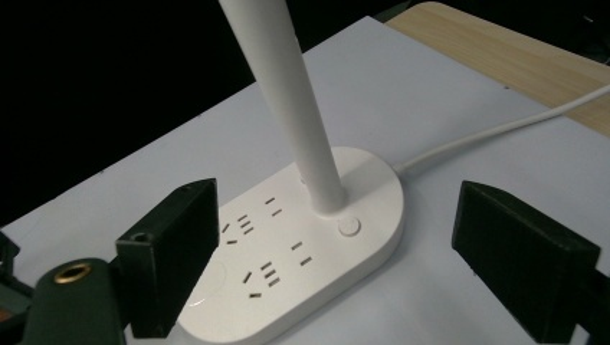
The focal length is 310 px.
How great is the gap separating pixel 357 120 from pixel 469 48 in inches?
6.61

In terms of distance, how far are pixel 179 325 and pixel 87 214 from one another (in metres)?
0.18

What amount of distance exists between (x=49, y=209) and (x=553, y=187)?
0.48m

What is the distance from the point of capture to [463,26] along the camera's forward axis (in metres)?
0.38

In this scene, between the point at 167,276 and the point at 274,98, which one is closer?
the point at 167,276

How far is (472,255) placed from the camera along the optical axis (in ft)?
0.29

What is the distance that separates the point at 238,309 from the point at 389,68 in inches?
11.08

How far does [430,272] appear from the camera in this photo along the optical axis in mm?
209

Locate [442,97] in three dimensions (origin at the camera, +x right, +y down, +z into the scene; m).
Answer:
(0.132, -0.072, 0.297)

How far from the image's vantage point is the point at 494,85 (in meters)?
0.29

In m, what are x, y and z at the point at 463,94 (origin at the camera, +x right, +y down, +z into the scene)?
(0.149, -0.073, 0.292)

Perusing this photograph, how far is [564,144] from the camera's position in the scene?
23.5 cm

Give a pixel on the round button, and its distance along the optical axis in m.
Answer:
[348,224], 0.210 m

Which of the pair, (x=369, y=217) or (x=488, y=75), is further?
(x=488, y=75)

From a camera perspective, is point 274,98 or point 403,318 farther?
point 403,318

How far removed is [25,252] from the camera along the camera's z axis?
1.061ft

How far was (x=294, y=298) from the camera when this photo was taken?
0.634 feet

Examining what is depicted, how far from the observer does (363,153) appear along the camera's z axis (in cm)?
24.5
